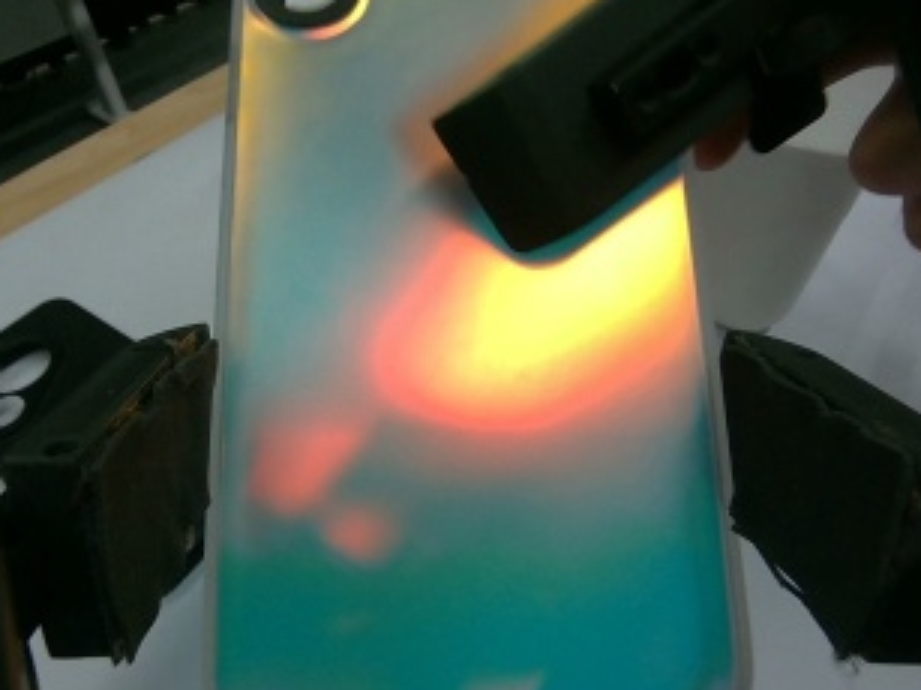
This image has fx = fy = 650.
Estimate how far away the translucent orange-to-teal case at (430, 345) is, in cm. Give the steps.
Real size ~ 6.4 cm
Edges: (226, 345), (703, 345)
Size in pixels = 703 - 226 = 477 px
Distance = focal length * real size / size in pixels = 650 * 6.4 / 477 = 8.7 cm
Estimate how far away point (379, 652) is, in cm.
8.0
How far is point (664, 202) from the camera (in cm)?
8.7
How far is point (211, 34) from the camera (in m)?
2.089
